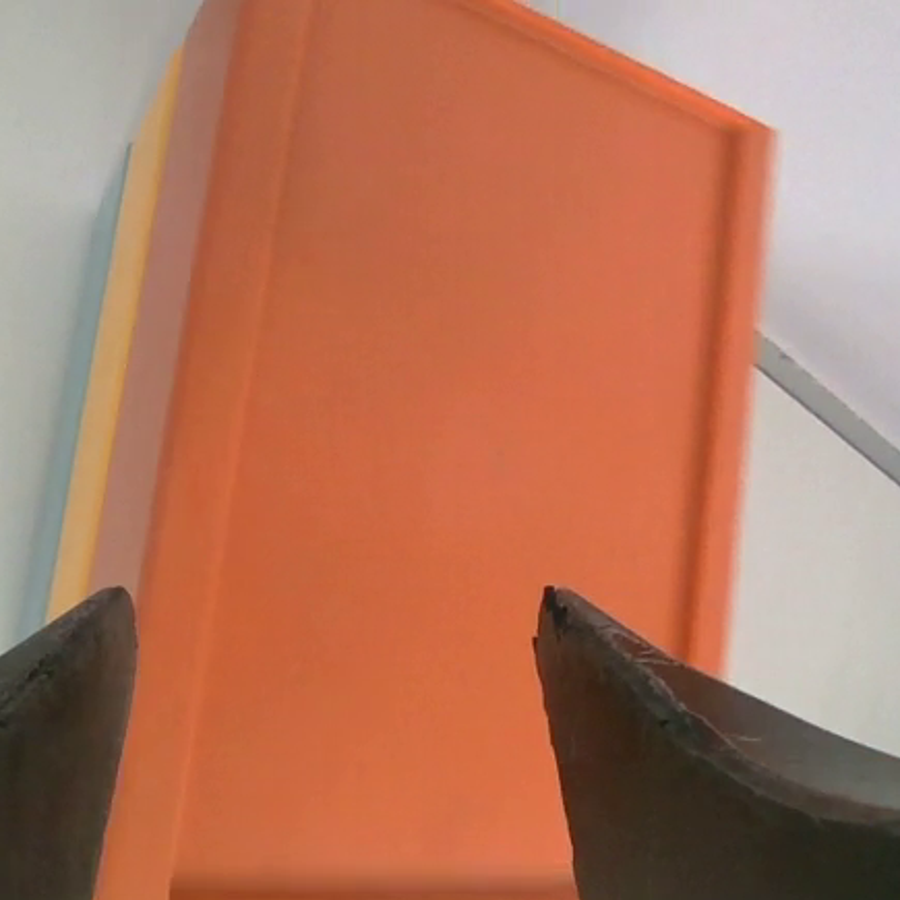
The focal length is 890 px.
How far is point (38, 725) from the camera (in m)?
0.101
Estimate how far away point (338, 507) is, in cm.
19.8
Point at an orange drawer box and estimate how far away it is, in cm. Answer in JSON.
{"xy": [433, 425], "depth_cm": 20.9}
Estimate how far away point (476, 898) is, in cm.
21.0
